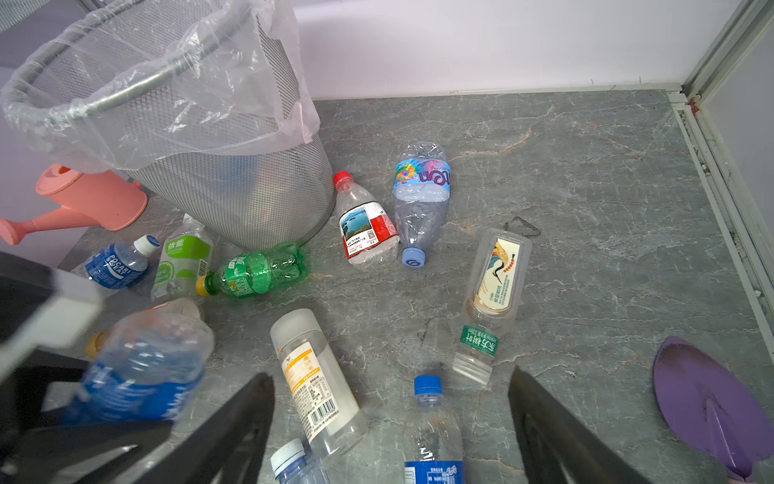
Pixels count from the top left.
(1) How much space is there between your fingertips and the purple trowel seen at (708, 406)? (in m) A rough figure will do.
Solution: Approx. 0.36 metres.
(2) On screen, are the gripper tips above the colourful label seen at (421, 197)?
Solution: No.
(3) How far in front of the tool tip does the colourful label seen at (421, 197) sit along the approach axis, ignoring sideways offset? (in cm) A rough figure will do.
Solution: Approx. 32 centimetres.
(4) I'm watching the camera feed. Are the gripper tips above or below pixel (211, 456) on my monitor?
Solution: Above.
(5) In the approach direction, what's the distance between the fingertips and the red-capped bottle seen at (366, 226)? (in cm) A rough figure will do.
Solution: Approx. 30 centimetres.
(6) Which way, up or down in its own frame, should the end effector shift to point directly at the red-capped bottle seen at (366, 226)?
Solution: Down.
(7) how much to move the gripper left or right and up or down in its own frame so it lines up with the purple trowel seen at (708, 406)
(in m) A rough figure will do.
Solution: Right by 0.30 metres and down by 0.16 metres.
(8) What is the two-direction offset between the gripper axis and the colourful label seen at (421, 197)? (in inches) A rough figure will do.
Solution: Right by 2 inches and down by 2 inches.
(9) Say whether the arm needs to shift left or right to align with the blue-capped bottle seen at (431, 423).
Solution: Right.
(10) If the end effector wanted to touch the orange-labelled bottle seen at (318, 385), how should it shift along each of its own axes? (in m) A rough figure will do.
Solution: Left by 0.08 metres, down by 0.18 metres and forward by 0.13 metres.
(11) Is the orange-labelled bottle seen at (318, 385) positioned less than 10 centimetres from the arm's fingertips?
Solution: No.
